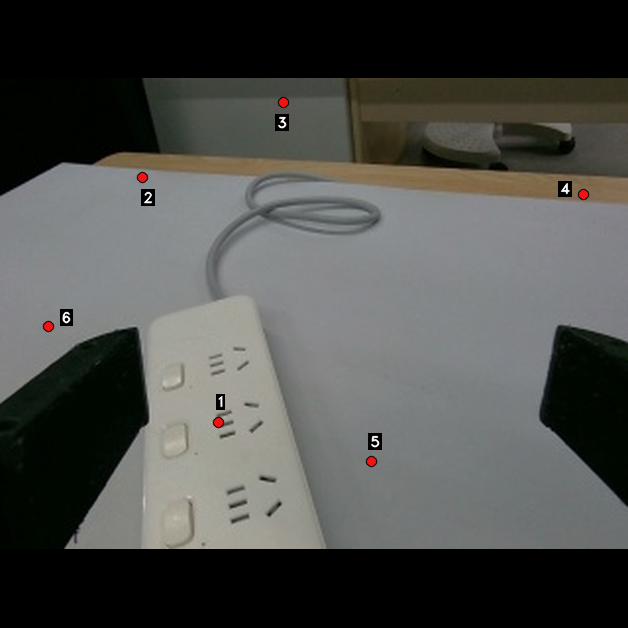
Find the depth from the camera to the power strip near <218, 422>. around 20.7 cm
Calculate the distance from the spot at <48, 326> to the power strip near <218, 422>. around 21.2 cm
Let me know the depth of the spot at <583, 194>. around 40.1 cm
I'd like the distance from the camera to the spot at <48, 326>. around 33.3 cm
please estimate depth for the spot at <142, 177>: around 54.8 cm
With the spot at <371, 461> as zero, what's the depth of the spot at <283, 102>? around 122.1 cm
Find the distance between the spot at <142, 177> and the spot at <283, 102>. around 104.2 cm
